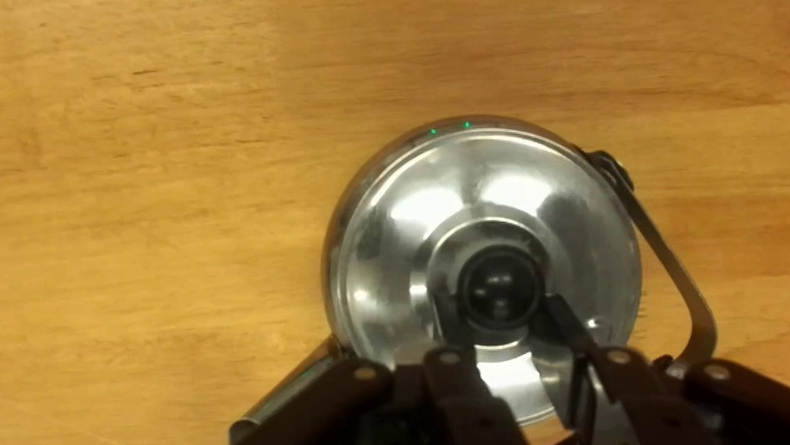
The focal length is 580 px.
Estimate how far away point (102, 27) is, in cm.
25.4
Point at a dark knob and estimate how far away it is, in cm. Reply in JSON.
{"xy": [501, 281], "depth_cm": 16.6}
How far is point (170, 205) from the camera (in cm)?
26.0
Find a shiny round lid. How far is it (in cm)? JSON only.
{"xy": [477, 184], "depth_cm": 17.8}
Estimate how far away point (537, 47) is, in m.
0.254
